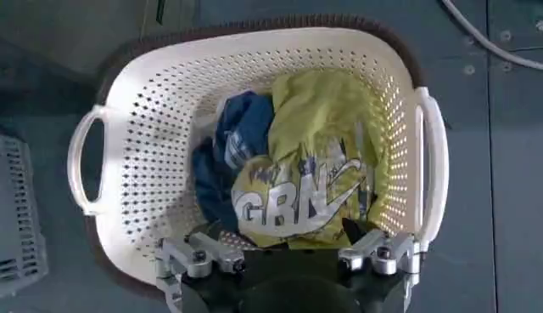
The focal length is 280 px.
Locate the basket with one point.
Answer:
(136, 136)

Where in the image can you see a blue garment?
(232, 148)

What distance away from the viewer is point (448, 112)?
1.572 ft

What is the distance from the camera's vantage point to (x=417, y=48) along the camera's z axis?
1.634ft

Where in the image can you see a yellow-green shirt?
[314, 171]
